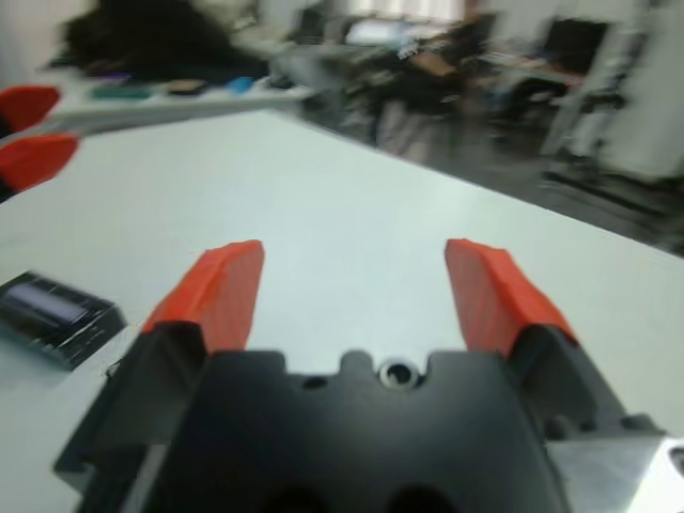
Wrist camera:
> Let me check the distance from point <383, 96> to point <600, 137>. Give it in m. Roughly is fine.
That's roughly 1.7 meters.
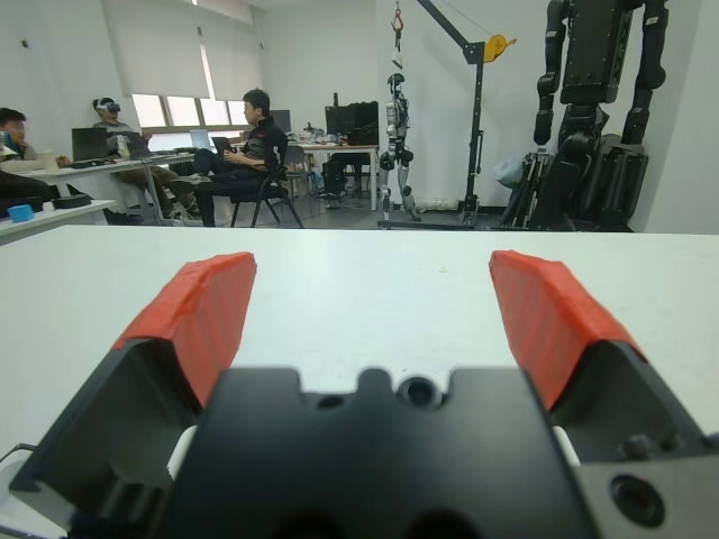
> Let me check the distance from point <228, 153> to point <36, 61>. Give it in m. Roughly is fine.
That's roughly 1.9 meters.
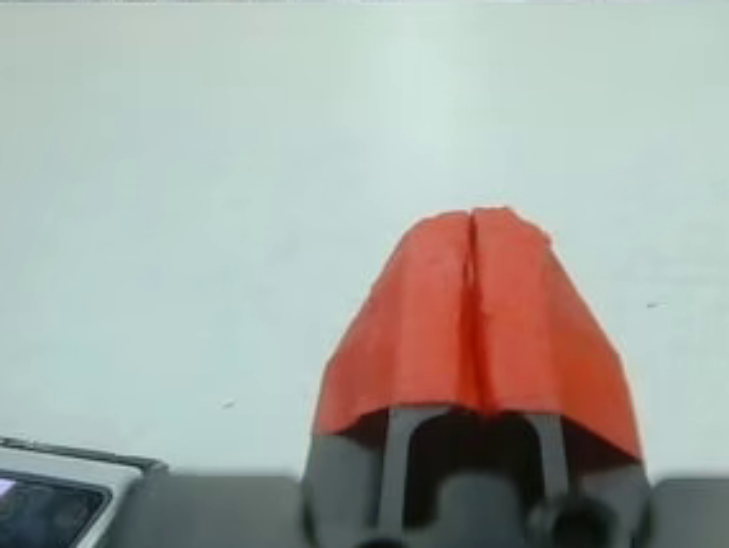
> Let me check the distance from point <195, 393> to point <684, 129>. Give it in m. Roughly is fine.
That's roughly 0.3 meters.
